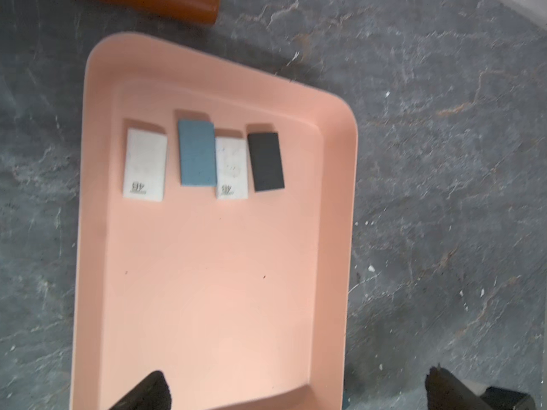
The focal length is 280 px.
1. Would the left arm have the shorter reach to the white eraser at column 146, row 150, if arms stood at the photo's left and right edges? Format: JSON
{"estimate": "yes"}
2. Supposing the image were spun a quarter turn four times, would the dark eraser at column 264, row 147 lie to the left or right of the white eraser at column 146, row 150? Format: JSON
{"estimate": "right"}
